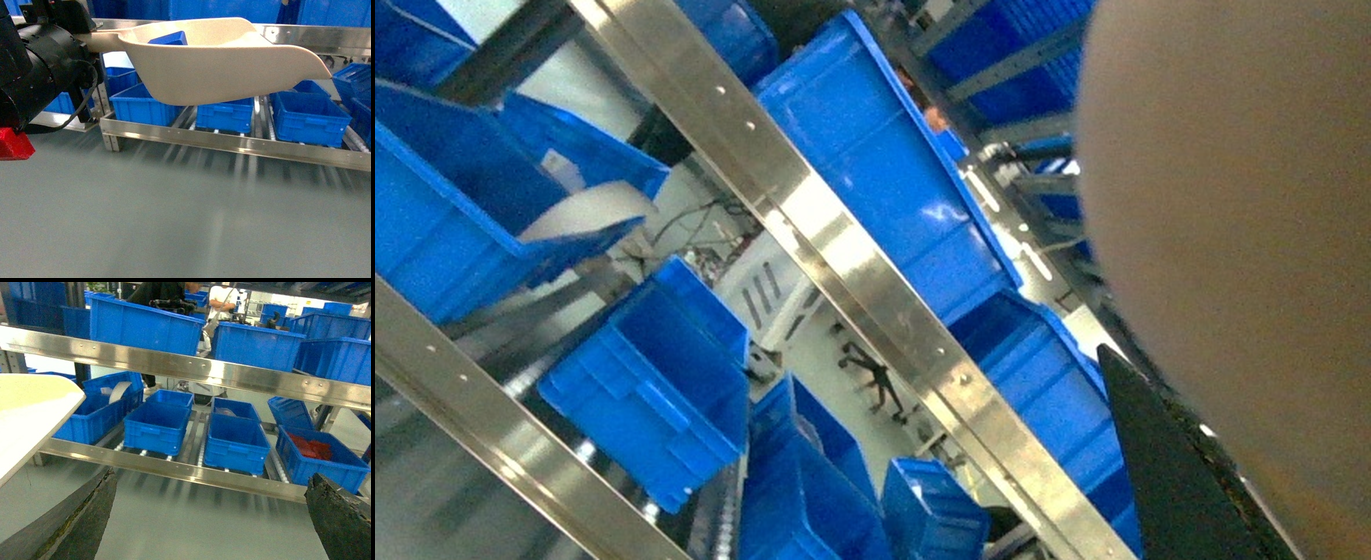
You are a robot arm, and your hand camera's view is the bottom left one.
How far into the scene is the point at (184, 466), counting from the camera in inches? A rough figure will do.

46 inches

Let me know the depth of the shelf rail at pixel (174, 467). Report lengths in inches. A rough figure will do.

46 inches

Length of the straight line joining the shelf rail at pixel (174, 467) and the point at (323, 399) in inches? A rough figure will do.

29 inches

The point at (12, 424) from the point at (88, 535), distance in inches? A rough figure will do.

9 inches

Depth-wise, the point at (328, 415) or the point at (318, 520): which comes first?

the point at (318, 520)

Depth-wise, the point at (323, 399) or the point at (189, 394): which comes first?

the point at (323, 399)

